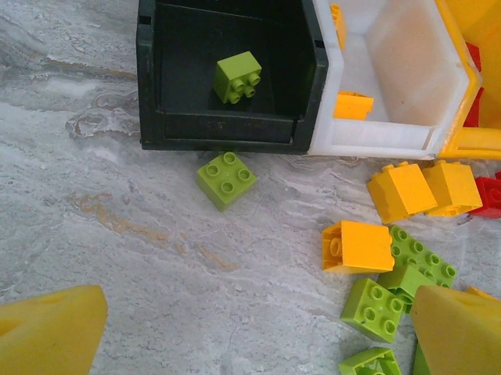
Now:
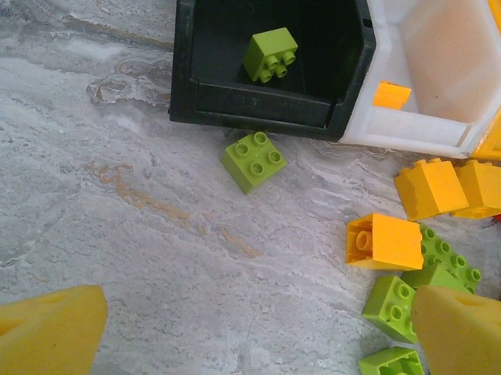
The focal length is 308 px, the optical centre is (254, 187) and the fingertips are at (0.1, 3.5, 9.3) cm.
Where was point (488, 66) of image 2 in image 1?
[443, 71]
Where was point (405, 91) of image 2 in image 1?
[368, 101]
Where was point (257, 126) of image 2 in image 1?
[225, 147]
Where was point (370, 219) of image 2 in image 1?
[340, 227]
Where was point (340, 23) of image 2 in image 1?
[297, 44]
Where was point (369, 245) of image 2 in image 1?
[340, 251]
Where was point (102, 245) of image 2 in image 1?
[86, 271]
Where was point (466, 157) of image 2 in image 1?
[433, 158]
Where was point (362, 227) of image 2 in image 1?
[335, 234]
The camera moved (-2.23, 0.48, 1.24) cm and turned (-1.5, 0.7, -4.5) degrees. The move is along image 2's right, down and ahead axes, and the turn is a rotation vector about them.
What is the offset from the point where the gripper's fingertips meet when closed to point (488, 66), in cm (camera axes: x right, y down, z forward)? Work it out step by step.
In image 1: (443, 71)
Lens distortion: small
With the camera's turn undone = (443, 71) rotated by (1.5, -0.7, 4.5) degrees = (448, 78)
Shift in x = 448 - 488 = -40 px
Pixels from centre = 448 - 254 = 194 px
Depth = (focal length × move right - pixels from centre × move ahead) / shift = (308 × (-2.23) - 194 × 1.24) / (-40) = (-686.84 - 240.56) / (-40) = -927.4 / (-40) = 23.2 cm
Right of the camera ≈ 17.9 cm
Down from the camera ≈ -9.3 cm
From the fingertips = (right, down, depth) - fingertips = (17.9, -9.3, 23.2) - (0.1, 3.5, 9.3) = (17.8, -12.8, 13.9) cm
Between the fingers? no
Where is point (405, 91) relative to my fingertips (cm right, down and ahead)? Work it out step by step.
In image 1: (368, 101)
Lens distortion: small
With the camera's turn undone = (368, 101) rotated by (1.5, -0.7, 4.5) degrees = (371, 102)
Shift in x = 371 - 405 = -34 px
Pixels from centre = 371 - 254 = 117 px
Depth = (focal length × move right - pixels from centre × move ahead) / shift = (308 × (-2.23) - 117 × 1.24) / (-34) = (-686.84 - 145.08) / (-34) = -831.92 / (-34) = 24.5 cm
Right of the camera = (x - centre x) × depth / focal length = (405 - 254) × 24.5 / 308 = 12.0 cm
Down from the camera = (y - centre y) × depth / focal length = (91 - 187) × 24.5 / 308 = -7.6 cm
From the fingertips = (right, down, depth) - fingertips = (12.0, -7.6, 24.5) - (0.1, 3.5, 9.3) = (11.9, -11.1, 15.2) cm
Between the fingers? no
